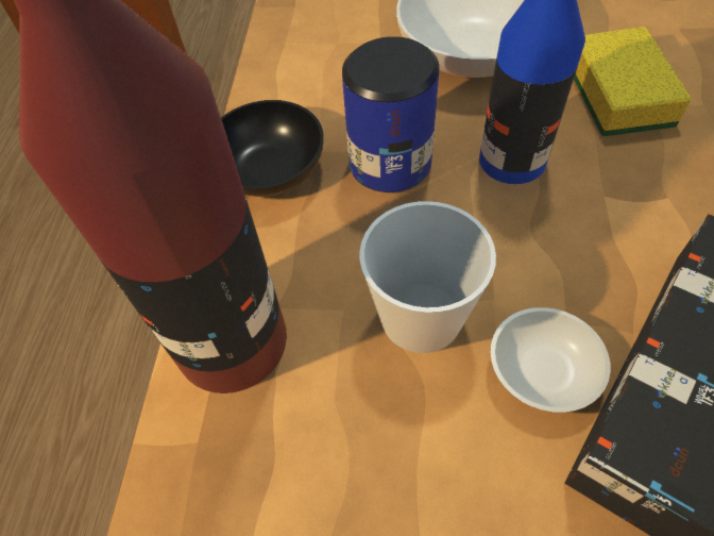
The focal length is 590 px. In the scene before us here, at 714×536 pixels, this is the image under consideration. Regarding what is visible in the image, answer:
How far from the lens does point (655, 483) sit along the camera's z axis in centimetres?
33.4

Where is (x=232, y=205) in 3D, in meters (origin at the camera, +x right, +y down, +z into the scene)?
(-0.064, -0.032, 0.300)

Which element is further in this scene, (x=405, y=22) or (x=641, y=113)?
(x=405, y=22)

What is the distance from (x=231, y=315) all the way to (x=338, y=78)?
35.1cm

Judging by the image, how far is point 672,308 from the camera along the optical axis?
1.284 ft

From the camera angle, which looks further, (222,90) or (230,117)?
(222,90)

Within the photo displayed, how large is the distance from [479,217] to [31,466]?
1153 millimetres

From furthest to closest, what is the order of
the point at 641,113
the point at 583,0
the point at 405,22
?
the point at 583,0 → the point at 405,22 → the point at 641,113

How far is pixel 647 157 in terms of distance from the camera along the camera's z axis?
53.4 cm

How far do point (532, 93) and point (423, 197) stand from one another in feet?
0.41

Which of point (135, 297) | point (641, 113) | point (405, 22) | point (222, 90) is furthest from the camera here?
point (222, 90)

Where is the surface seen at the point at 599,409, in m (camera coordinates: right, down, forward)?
(0.163, 0.096, 0.414)

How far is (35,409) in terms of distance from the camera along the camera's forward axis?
50.29 inches

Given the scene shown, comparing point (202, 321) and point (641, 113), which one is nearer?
point (202, 321)

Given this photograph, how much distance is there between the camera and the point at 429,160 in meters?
0.52

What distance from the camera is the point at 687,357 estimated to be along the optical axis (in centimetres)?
37.3

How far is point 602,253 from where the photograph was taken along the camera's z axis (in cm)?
48.2

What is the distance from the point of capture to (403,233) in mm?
426

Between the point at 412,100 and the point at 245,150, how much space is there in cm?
18.8

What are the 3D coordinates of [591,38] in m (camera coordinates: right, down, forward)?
(0.218, -0.214, 0.574)

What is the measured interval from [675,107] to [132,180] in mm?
477

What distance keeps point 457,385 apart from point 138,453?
0.755 ft

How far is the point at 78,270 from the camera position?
1.48 meters
